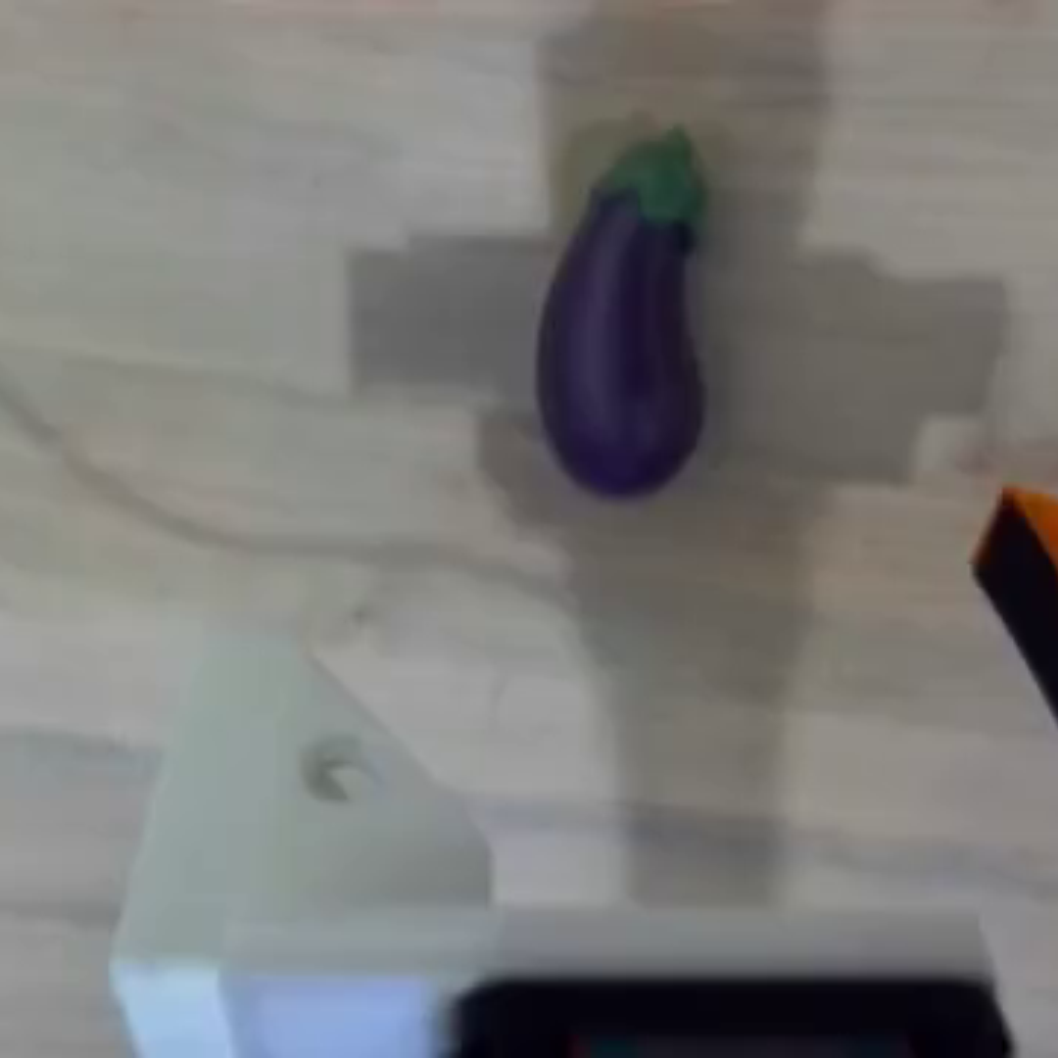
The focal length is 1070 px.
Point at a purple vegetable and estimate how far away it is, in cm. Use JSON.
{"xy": [624, 318], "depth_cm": 27.1}
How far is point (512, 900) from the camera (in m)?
0.379
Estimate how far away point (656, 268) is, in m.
0.271
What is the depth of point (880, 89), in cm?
29.0
